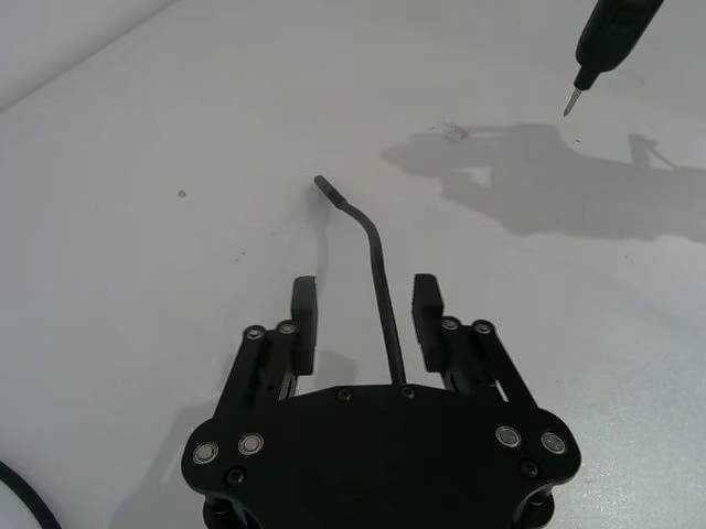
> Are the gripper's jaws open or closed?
They are open.
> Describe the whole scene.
A black two-jawed gripper reaches over a pale, slightly marked surface, with a thin bent black rod sticking out between its jaws. At the top right is a dark tool with a narrow pointed metal tip, and a soft shadow falls across the surface below it. Part of a curved black cable or tube shows at the lower left.
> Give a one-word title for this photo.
Gripper
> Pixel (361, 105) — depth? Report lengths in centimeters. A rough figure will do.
34
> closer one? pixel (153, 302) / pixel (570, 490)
pixel (570, 490)
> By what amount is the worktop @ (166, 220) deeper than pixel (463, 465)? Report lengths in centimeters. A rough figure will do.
19
